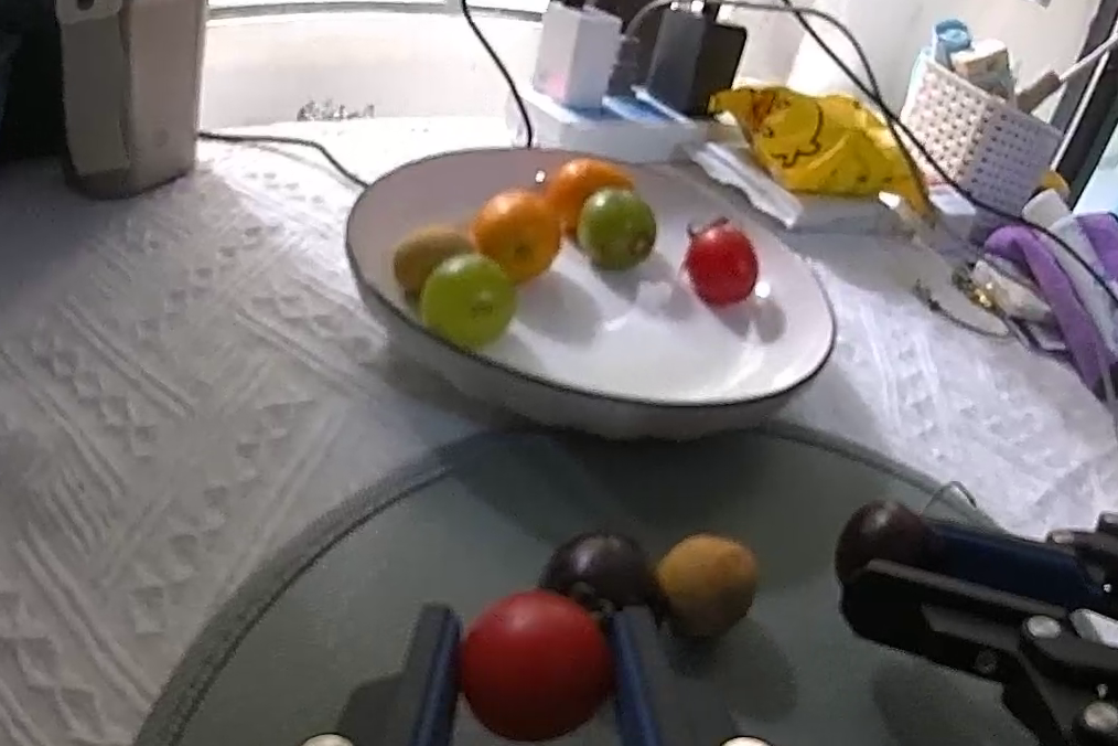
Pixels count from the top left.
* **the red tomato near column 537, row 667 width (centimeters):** 2.6
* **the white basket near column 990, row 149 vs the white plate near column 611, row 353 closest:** white plate
